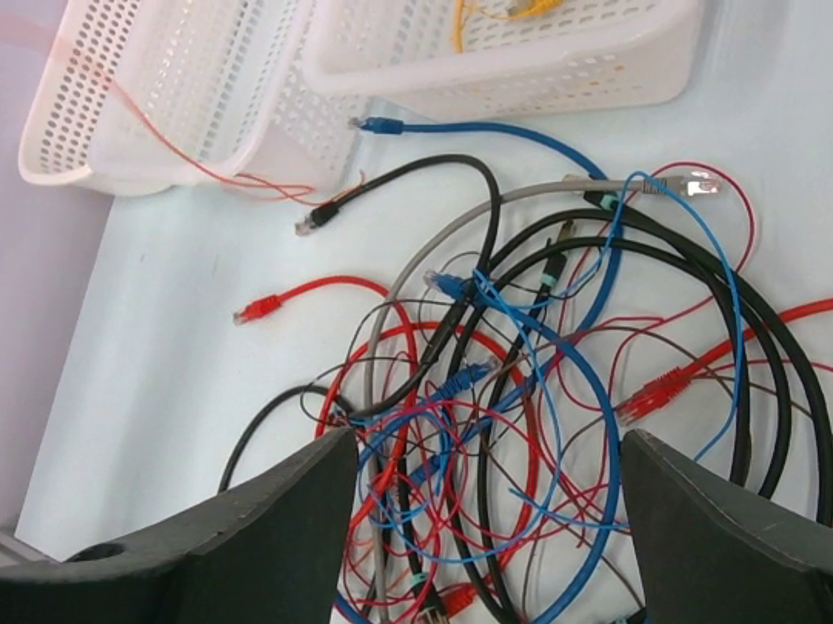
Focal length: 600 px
[INFO] the white perforated plastic basket seen at 588,54 lateral position vs fingertips: right: 4.7cm
[INFO] the white perforated plastic basket seen at 588,54 offset from the fingertips along pointing direction: 21.0cm
